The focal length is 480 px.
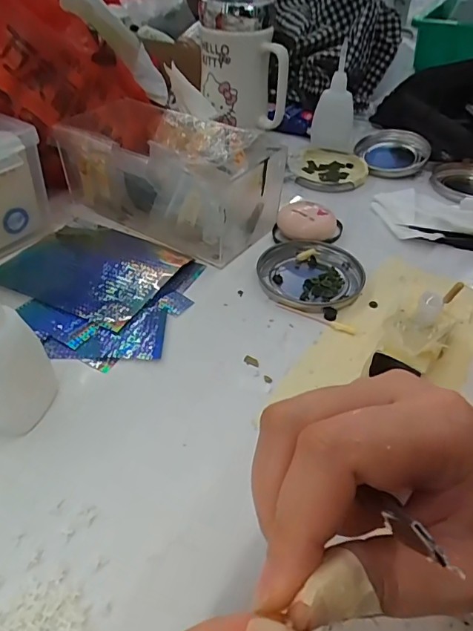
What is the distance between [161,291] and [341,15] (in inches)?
19.77

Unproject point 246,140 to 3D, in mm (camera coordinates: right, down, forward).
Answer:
(8, -143, 393)

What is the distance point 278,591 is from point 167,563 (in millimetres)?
109

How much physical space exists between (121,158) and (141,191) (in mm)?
28

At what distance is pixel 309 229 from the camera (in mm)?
391

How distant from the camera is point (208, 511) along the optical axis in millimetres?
228

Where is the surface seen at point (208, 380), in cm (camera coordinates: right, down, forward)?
(-1.7, 4.0, 29.3)

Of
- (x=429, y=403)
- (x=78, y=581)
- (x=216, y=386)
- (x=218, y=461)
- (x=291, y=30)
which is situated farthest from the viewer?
(x=291, y=30)

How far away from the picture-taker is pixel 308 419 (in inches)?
5.32

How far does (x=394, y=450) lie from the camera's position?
0.12 metres

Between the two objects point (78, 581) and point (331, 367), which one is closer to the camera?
point (78, 581)

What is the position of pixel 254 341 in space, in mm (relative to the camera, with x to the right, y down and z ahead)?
(12, 17, 317)

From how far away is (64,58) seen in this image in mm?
373

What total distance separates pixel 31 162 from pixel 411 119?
1.314 ft

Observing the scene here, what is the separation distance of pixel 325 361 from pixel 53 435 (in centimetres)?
16.6

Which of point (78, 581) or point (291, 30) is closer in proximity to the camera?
point (78, 581)

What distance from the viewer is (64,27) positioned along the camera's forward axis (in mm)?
361

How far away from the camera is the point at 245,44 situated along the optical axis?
0.48 metres

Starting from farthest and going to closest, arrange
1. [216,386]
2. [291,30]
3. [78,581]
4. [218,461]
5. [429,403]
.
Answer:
[291,30] > [216,386] > [218,461] > [78,581] > [429,403]

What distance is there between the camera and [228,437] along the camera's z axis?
261mm

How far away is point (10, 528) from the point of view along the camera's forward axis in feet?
0.73

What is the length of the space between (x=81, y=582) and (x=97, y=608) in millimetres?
13

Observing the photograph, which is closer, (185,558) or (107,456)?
(185,558)
